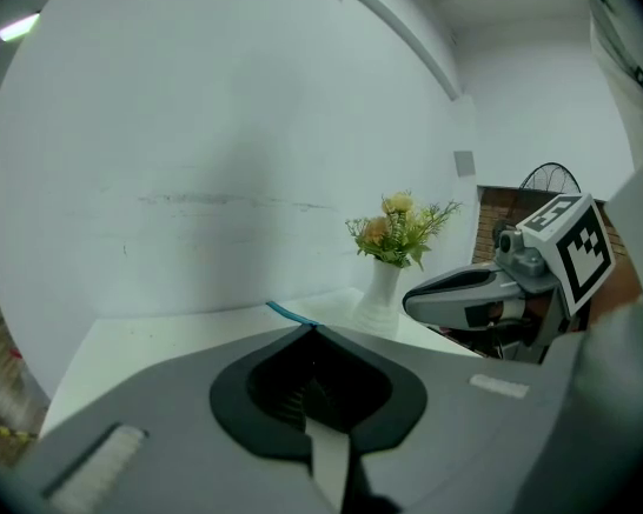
closer to viewer point x=376, y=131 vs point x=251, y=154 = Point x=251, y=154
point x=438, y=167 camera range = 889 millimetres
camera-to-point x=171, y=182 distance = 268 millimetres
